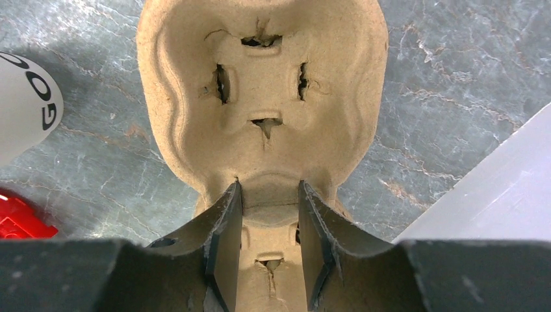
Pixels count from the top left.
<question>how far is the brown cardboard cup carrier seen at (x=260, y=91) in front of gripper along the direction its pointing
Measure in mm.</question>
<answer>The brown cardboard cup carrier seen at (x=260, y=91): 52 millimeters.</answer>
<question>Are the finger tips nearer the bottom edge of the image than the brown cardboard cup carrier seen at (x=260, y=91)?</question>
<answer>Yes.</answer>
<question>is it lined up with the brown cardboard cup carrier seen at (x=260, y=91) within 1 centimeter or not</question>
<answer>no</answer>
